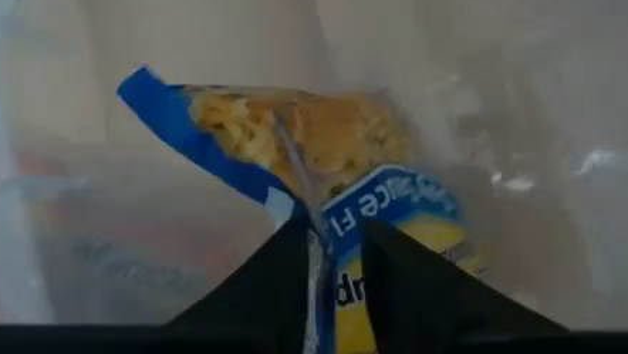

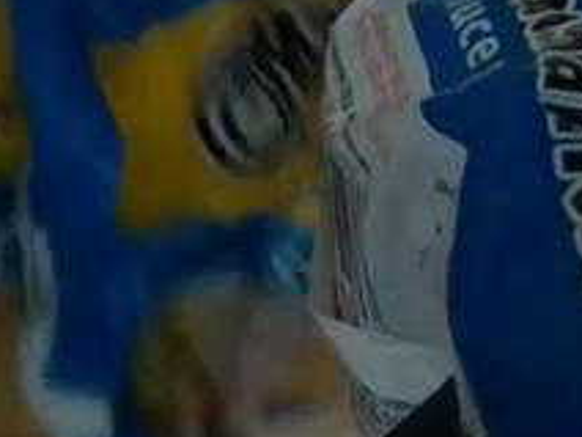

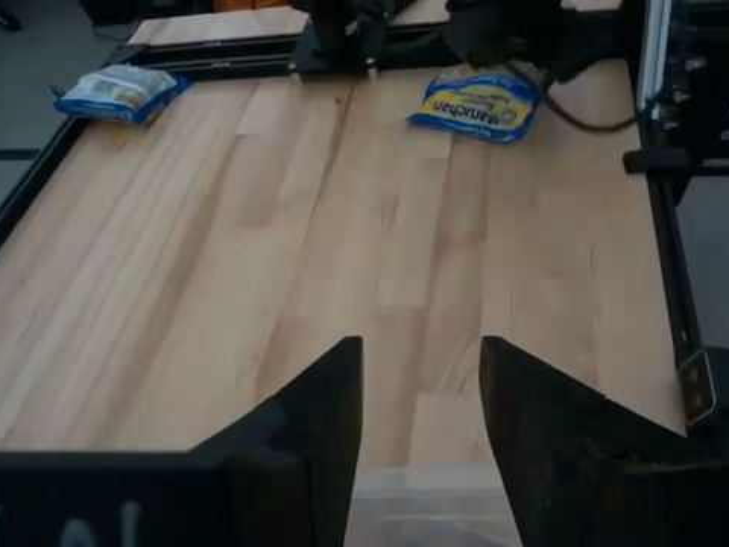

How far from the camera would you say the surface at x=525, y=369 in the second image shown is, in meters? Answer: Its depth is about 0.070 m.
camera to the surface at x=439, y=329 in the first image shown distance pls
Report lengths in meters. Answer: About 0.064 m.
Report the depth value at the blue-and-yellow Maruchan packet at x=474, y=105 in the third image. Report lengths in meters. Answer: It's about 0.538 m away.
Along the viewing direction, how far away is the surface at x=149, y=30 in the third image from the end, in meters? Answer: Close to 0.266 m.
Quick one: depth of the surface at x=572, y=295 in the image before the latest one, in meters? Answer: The surface at x=572, y=295 in the image before the latest one sits about 0.070 m away.
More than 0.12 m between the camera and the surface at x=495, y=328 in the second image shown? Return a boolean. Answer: false
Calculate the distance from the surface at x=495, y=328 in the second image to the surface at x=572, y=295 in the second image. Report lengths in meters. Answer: About 0.007 m.
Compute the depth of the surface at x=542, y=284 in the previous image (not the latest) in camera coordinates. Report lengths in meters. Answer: I'd estimate 0.072 m.
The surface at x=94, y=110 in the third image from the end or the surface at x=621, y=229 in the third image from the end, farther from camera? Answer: I think the surface at x=94, y=110 in the third image from the end.
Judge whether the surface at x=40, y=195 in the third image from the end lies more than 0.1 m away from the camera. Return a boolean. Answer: true
